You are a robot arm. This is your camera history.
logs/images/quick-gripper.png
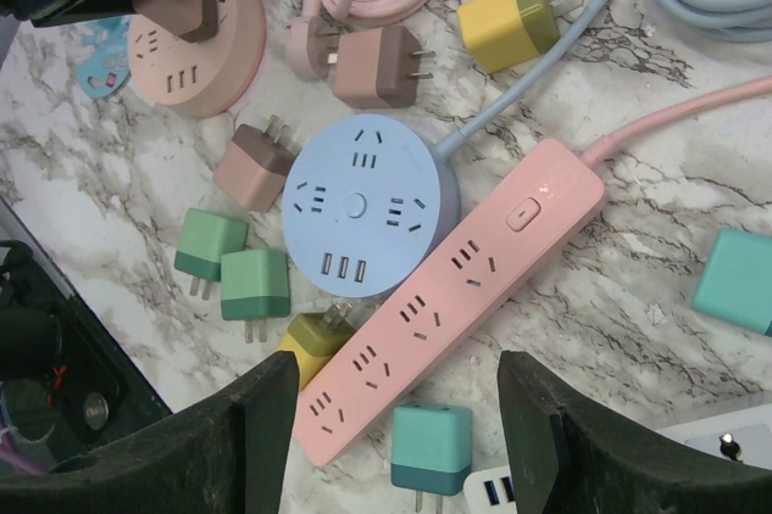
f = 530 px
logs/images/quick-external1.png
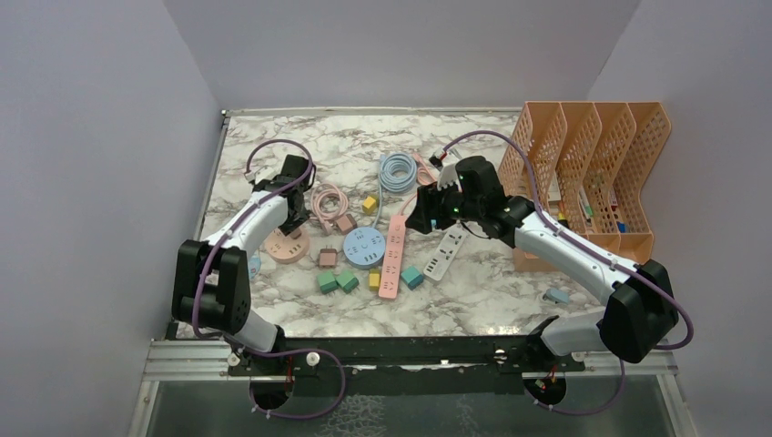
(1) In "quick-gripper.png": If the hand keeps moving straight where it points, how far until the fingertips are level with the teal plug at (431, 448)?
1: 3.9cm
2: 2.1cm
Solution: 1
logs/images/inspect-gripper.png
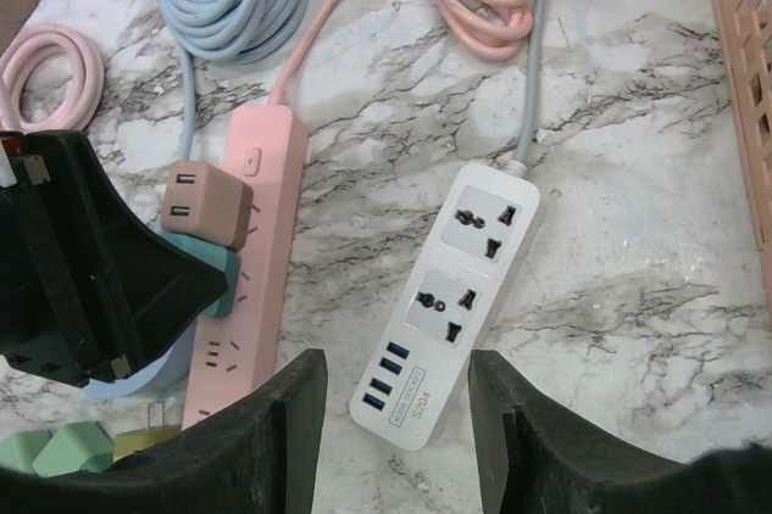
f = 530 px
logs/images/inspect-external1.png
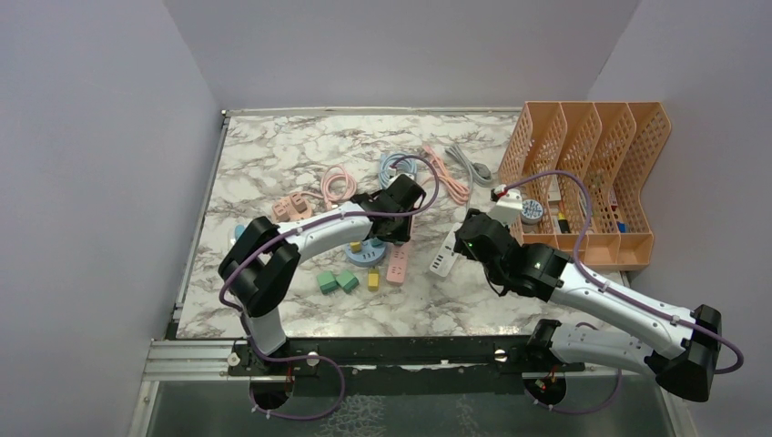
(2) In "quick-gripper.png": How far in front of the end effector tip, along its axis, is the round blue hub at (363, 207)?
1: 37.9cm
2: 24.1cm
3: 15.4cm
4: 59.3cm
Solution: 3
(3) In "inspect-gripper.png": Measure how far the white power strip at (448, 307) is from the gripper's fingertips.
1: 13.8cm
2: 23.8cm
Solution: 1
